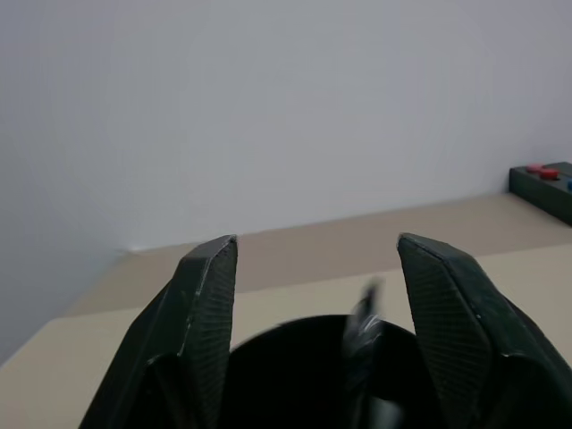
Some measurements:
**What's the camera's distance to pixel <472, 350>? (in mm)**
Approx. 63 mm

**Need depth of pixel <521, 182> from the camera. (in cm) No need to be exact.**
Approx. 57 cm

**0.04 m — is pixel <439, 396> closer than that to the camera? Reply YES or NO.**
NO

